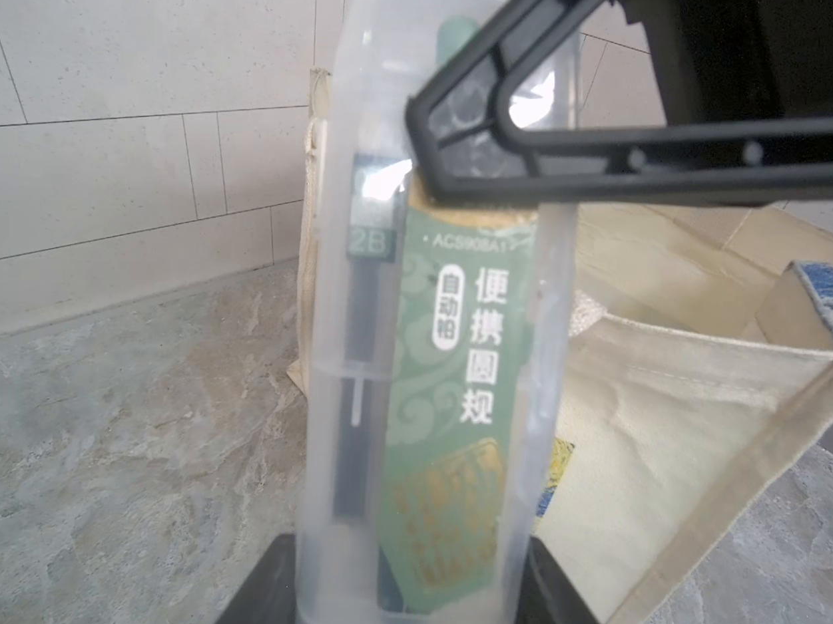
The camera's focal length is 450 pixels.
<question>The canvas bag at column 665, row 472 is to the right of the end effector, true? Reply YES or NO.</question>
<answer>YES</answer>
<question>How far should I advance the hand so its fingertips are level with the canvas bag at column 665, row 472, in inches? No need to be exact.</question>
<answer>Roughly 3 in.</answer>
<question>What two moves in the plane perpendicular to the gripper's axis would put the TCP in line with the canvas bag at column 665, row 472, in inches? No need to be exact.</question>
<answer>5 in to the right; 3 in down.</answer>
